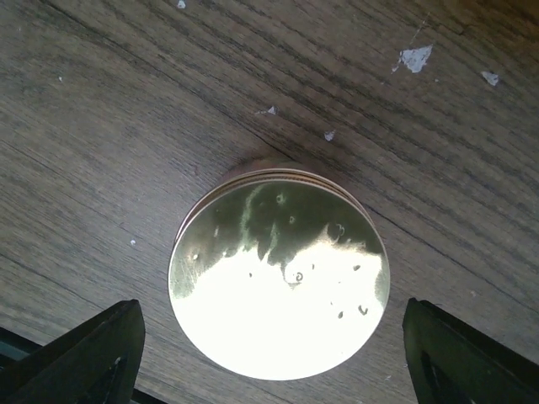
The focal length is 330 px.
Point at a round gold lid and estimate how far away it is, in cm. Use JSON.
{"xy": [280, 268], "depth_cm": 12.0}
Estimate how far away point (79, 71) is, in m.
0.168
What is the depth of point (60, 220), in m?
0.186
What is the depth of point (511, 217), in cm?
19.1
